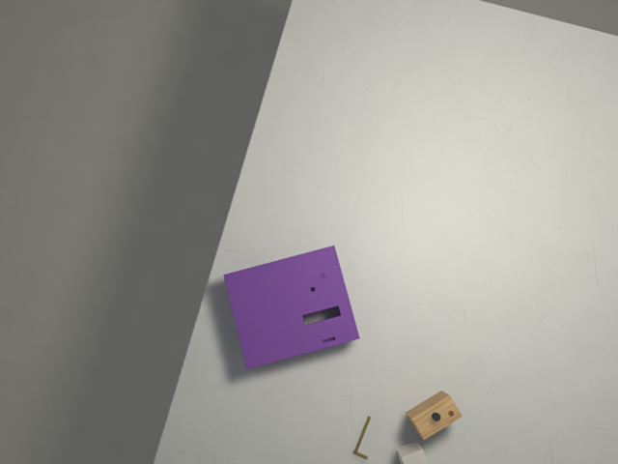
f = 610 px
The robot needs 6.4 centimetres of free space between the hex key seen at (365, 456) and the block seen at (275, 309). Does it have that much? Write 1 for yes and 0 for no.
1
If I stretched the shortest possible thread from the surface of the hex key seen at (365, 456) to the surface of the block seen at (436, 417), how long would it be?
6.2 centimetres
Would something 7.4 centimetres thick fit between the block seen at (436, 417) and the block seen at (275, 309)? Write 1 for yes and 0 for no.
1
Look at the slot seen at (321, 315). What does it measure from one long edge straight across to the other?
1.8 centimetres
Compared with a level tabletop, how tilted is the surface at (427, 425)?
0°
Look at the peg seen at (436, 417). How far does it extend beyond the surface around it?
1.2 centimetres
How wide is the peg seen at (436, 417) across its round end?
1.3 centimetres
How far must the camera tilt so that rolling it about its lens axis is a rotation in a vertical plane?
82°
